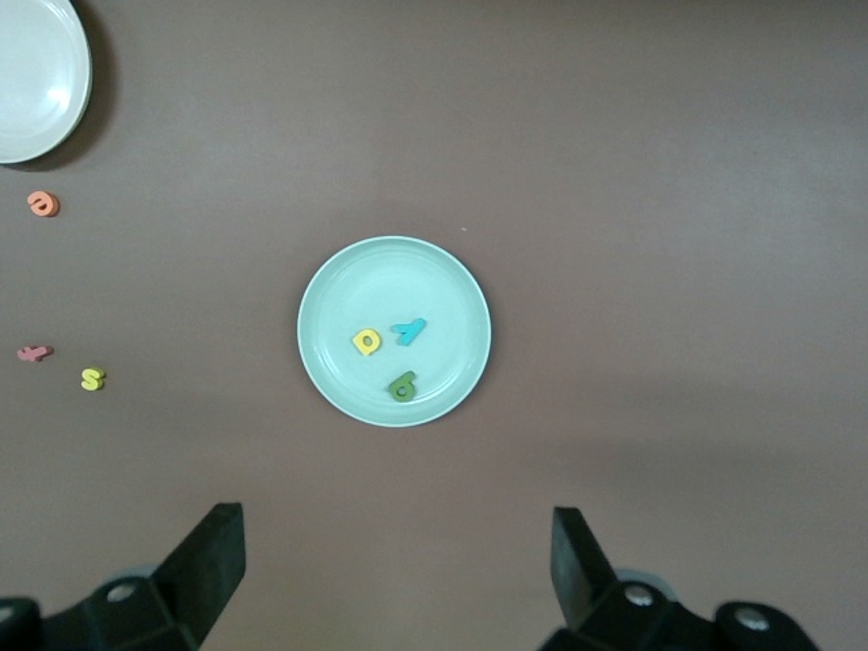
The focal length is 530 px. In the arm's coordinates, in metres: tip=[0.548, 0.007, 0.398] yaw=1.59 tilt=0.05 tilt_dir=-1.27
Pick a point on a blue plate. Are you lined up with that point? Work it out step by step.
Blue plate: pixel (384, 284)
Where the gripper would land: (442, 335)
Offset right in the image ≈ -0.060 m
Offset up in the image ≈ 0.055 m
Image right, in the arm's axes = (cos(yaw), sin(yaw)) = (cos(1.59), sin(1.59)) = (-0.019, 1.000)
Image up, in the arm's axes = (-sin(yaw), cos(yaw)) = (-1.000, -0.019)
Move = offset right × image right + offset up × image up = -0.060 × (-0.019, 1.000) + 0.055 × (-1.000, -0.019) = (-0.054, -0.061) m
Target = tip + move = (0.548, 0.007) + (-0.054, -0.061) = (0.494, -0.054) m
Distance to move = √((-0.054)² + (-0.061)²) = 0.081 m
Lined up (within 0.02 m)? 0.081 ≥ 0.02, so no
